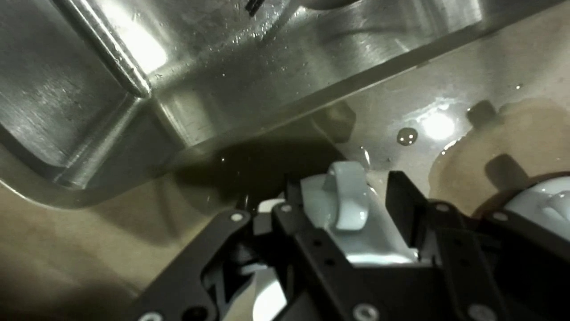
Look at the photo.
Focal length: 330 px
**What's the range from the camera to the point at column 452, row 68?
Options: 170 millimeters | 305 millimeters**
170 millimeters

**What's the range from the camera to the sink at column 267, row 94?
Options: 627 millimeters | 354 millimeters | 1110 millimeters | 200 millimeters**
354 millimeters

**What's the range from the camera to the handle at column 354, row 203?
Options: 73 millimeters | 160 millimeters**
160 millimeters

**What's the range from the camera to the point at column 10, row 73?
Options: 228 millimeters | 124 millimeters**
228 millimeters

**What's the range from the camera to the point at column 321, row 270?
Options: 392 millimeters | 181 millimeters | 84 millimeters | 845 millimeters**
84 millimeters

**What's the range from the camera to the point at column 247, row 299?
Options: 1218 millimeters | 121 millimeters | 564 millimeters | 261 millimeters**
261 millimeters

